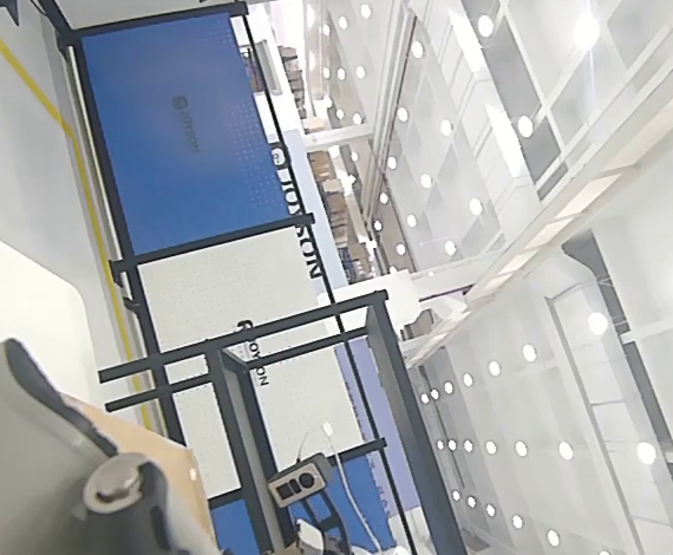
depth at the surface at (455, 259):
6.41m
the surface at (380, 77) camera depth:
6.06m
the surface at (621, 410) distance from the surface at (380, 77):
4.28m
distance from camera to the surface at (487, 441):
6.74m
foreground pick, the surface at (621, 410) vs the surface at (275, 369):
The surface at (275, 369)
